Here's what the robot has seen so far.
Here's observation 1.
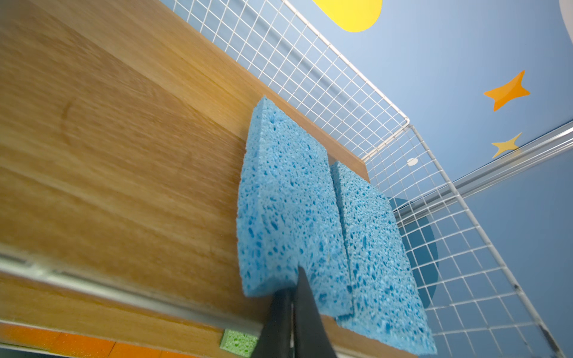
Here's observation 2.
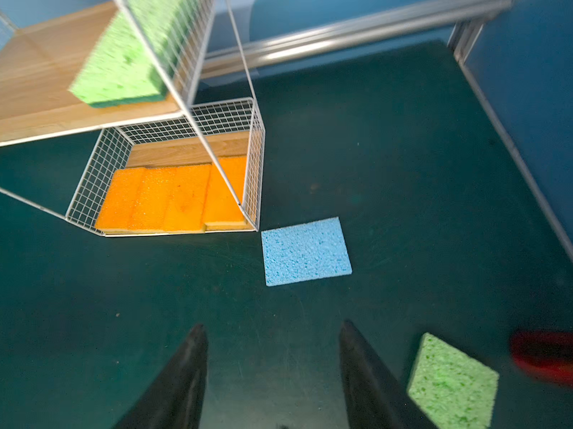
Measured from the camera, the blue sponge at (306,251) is 14 inches away.
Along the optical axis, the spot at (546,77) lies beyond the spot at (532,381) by 3 inches.
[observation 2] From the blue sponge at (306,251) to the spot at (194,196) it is 8 inches.
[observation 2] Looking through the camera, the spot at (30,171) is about 21 inches away.
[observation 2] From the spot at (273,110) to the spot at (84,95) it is 14 inches.
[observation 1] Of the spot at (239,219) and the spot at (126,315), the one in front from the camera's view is the spot at (239,219).
